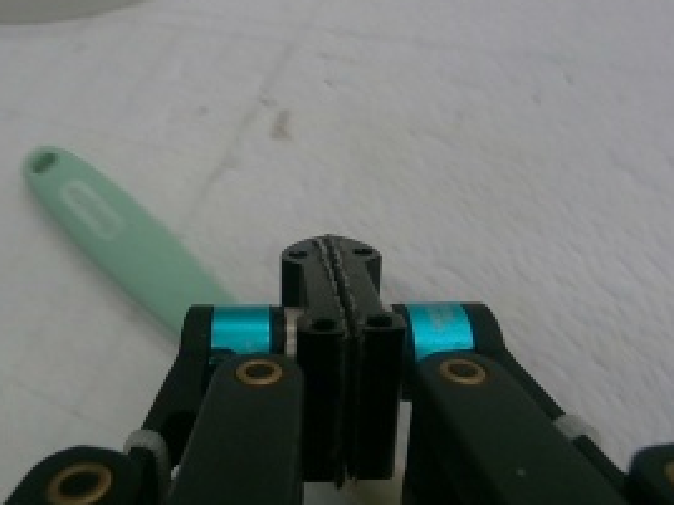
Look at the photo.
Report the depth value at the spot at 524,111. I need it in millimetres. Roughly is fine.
About 145 mm from the camera.
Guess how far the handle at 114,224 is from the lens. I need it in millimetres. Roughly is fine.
About 133 mm.
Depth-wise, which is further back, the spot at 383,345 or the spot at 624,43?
It would be the spot at 624,43.
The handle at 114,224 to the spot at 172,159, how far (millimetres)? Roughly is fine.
Roughly 27 mm.
